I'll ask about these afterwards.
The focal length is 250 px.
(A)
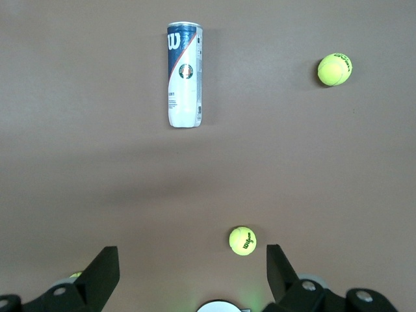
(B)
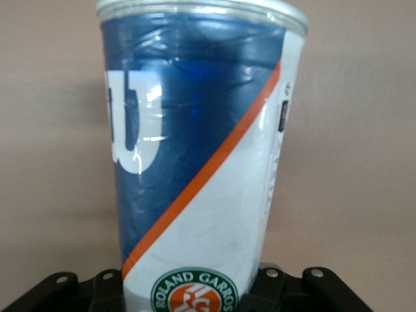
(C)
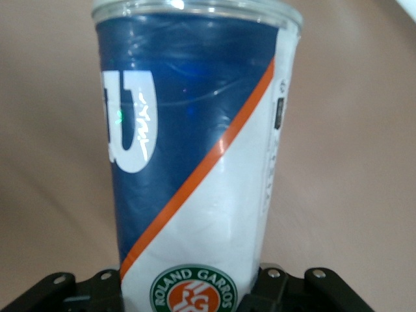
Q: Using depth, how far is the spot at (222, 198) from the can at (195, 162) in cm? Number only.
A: 1.7
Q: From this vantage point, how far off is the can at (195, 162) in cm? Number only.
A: 9.1
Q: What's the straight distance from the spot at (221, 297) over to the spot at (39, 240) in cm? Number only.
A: 29.4
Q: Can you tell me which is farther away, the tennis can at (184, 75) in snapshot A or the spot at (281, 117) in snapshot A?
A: spot at (281, 117) in snapshot A
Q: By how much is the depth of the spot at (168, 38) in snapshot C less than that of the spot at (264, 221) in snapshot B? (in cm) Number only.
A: 3.1
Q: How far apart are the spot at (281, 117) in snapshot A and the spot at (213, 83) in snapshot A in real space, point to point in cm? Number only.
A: 17.9
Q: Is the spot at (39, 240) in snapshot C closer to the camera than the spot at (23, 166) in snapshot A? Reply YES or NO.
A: YES
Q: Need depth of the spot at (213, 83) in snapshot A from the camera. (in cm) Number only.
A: 58.5
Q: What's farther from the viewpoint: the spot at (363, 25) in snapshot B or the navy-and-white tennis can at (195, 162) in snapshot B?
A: spot at (363, 25) in snapshot B
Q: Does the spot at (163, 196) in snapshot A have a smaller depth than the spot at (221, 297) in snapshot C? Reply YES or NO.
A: NO
